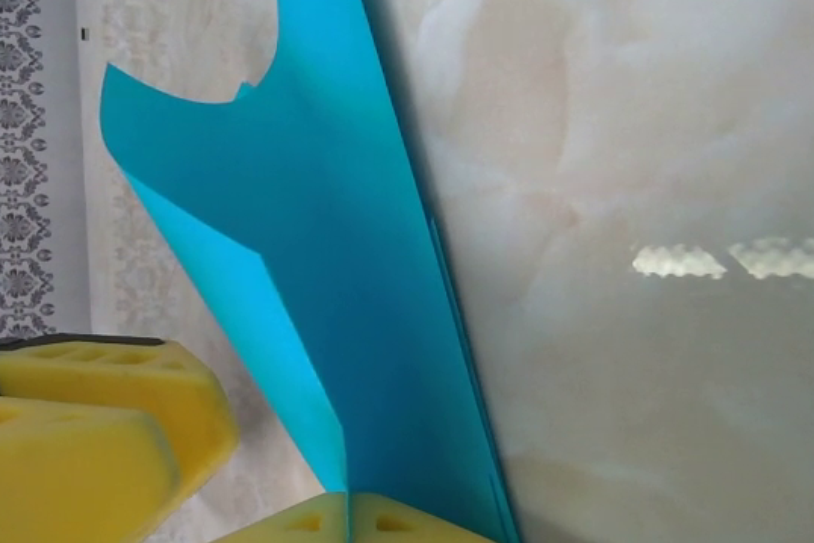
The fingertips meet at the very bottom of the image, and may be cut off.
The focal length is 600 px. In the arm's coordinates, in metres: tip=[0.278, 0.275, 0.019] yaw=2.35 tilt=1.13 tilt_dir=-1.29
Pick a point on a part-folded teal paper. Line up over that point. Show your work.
Part-folded teal paper: pixel (280, 194)
Going straight down, the gripper lands at: (422, 508)
Offset right in the image ≈ -0.008 m
Offset up in the image ≈ 0.052 m
Image right, in the arm's axes = (cos(yaw), sin(yaw)) = (cos(2.35), sin(2.35)) = (-0.703, 0.711)
Image up, in the arm's axes = (-sin(yaw), cos(yaw)) = (-0.711, -0.703)
Move = offset right × image right + offset up × image up = -0.008 × (-0.703, 0.711) + 0.052 × (-0.711, -0.703) = (-0.031, -0.042) m
New position = tip + move = (0.278, 0.275) + (-0.031, -0.042) = (0.247, 0.233) m
Distance to move = √((-0.031)² + (-0.042)²) = 0.052 m
Lined up already (within 0.02 m)? 0.052 ≥ 0.02, so no
